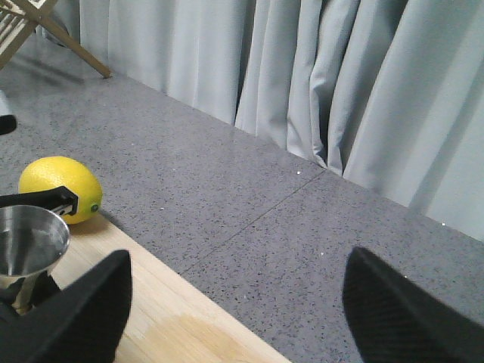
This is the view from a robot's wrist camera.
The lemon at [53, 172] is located 30 cm from the end effector's fingertips.
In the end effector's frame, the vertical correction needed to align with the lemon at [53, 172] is 5 cm down.
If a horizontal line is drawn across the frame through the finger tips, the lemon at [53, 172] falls above it.
